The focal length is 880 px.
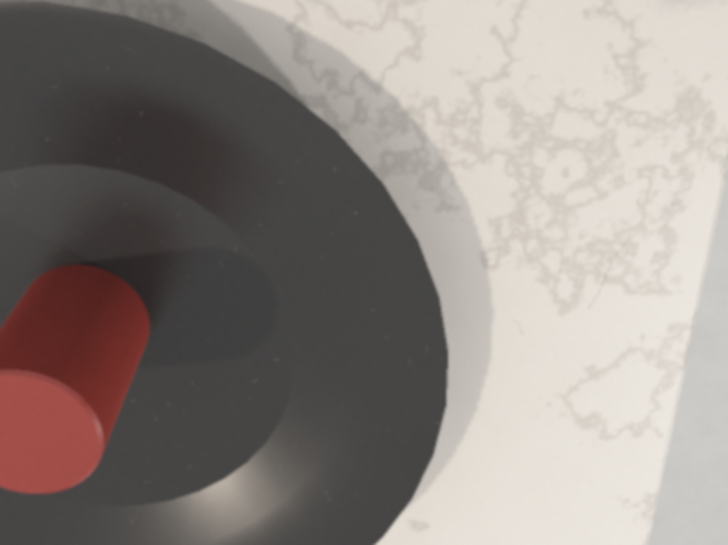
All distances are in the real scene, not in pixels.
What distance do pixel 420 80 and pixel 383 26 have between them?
0.053 ft

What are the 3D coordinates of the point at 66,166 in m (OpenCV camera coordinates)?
(-0.076, -0.027, 0.230)

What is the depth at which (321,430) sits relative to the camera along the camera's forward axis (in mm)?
262

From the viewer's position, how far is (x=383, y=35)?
0.720 feet

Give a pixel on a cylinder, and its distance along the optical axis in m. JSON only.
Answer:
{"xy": [50, 382], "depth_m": 0.195}

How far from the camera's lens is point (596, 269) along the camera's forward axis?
0.249 metres

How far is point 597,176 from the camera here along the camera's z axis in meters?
0.236

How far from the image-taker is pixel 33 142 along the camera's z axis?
0.734ft

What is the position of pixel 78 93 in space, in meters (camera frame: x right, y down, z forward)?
(-0.068, -0.042, 0.213)

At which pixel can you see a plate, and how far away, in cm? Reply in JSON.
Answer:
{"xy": [223, 266], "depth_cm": 24.3}

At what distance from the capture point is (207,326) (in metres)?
0.251

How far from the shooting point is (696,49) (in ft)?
0.727

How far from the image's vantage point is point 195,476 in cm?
27.6
